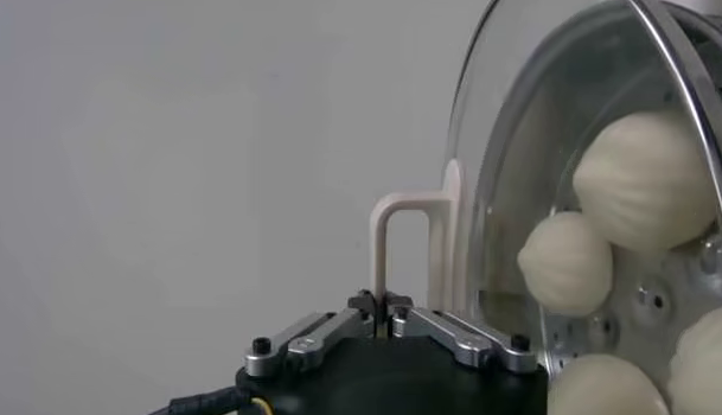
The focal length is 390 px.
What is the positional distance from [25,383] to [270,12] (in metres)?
0.71

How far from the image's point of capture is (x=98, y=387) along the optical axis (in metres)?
0.62

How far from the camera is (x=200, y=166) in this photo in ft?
1.89

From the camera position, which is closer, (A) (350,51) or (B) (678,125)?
(B) (678,125)

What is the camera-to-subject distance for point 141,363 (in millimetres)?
618

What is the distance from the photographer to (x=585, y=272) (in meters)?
0.27

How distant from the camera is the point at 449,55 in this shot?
533 millimetres

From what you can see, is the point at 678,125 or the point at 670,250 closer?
the point at 678,125

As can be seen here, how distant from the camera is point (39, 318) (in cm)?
61.9

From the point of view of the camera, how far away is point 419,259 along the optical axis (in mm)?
583

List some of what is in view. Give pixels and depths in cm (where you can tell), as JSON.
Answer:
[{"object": "white handle", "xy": [403, 237], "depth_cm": 57.7}, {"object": "glass lid", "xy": [485, 165]}, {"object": "steamer", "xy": [673, 57]}]

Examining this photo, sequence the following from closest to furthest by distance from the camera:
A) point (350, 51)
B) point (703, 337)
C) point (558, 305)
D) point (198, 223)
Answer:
point (703, 337)
point (558, 305)
point (350, 51)
point (198, 223)

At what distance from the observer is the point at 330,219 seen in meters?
0.57

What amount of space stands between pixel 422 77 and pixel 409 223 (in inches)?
8.05

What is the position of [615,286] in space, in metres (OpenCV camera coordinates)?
(0.175, 0.054, 0.269)

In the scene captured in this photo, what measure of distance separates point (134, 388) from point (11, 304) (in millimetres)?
242

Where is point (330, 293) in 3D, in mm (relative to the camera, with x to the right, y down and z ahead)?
(-47, 130, 590)

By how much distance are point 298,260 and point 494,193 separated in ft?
1.11
